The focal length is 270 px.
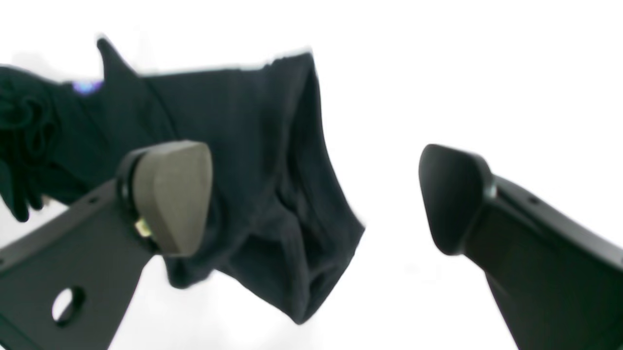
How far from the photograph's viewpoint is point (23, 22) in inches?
11.50

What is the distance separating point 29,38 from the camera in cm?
28.9

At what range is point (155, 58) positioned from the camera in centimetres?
23.0

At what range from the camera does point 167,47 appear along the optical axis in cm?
22.8
